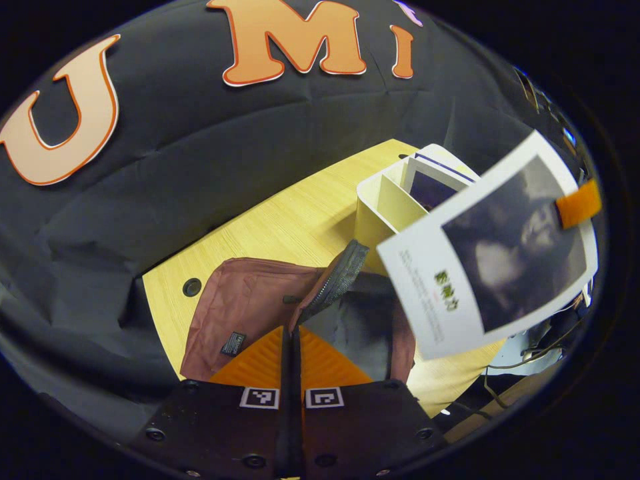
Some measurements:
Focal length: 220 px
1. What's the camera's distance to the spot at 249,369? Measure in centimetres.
8.2
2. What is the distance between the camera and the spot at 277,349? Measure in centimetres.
10.6
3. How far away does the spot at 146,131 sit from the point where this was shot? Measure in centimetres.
19.3
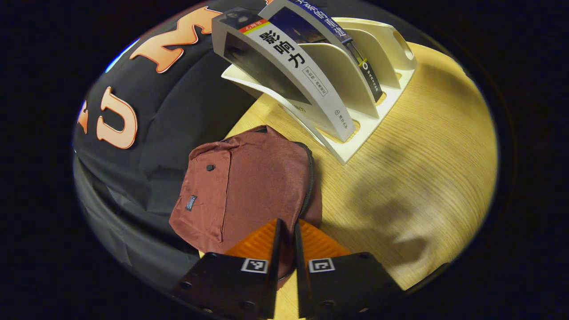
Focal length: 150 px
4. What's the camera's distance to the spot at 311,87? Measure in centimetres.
11.7
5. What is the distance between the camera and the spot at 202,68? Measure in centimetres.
30.4
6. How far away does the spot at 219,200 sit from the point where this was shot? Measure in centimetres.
23.0
